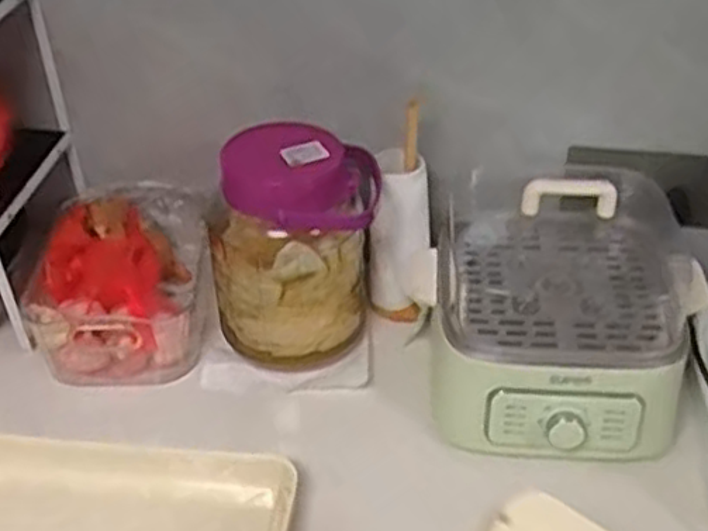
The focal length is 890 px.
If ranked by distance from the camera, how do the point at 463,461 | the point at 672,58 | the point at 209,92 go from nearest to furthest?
1. the point at 672,58
2. the point at 463,461
3. the point at 209,92

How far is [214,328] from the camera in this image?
98.0 cm

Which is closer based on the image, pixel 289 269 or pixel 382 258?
pixel 289 269

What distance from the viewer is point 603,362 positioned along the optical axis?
77.3 cm

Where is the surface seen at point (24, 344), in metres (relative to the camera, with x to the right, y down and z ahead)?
(-0.343, 0.082, 0.929)

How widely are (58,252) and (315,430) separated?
34.0 centimetres

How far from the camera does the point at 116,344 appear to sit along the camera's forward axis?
2.871ft

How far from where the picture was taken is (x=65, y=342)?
0.877 m

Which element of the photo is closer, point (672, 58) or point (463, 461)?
point (672, 58)

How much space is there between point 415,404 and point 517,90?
337 millimetres

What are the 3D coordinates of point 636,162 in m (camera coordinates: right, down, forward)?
(0.284, -0.103, 0.890)

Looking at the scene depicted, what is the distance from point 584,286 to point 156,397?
44.0cm

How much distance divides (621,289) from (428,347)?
0.686 feet

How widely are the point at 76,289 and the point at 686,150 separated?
648mm

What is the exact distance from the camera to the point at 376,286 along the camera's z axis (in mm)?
968

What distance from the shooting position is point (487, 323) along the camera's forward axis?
2.642ft

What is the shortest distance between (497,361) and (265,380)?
24.4 cm

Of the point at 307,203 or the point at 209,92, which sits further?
the point at 209,92

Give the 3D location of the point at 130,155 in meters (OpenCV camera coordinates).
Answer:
(-0.274, -0.134, 1.092)

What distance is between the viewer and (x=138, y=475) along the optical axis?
794 millimetres

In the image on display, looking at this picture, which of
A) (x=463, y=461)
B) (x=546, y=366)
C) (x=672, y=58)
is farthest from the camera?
(x=463, y=461)

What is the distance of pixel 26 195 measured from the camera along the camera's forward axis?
913 mm

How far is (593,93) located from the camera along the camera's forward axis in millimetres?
879
